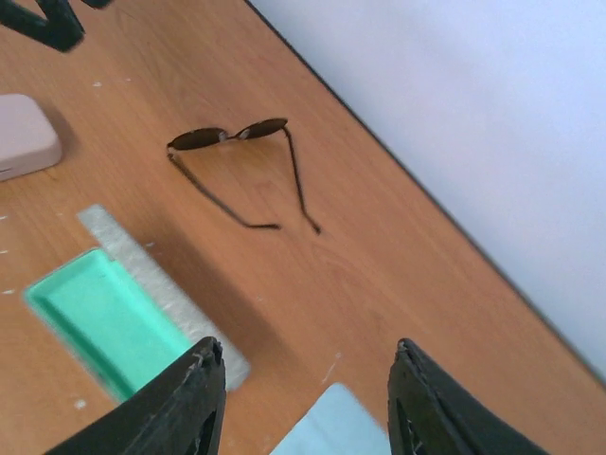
Between the point at column 82, row 63 and the point at column 107, row 309, the more distant from the lens is the point at column 82, row 63.
From the point at column 107, row 309 to the point at column 372, row 383 it is 246 mm.
The range from the camera to the point at column 323, row 276 is 390 mm.
Depth-wise, of the point at column 372, row 383 and the point at column 505, row 123, the nearer is the point at column 372, row 383.
Measured from the camera, the point at column 311, row 261 is 394 mm away.
The point at column 182, row 121 has a depth from the camera of 426 mm.
The distance separating the point at column 323, row 276 and the point at column 82, row 63 is roughly 361 mm.
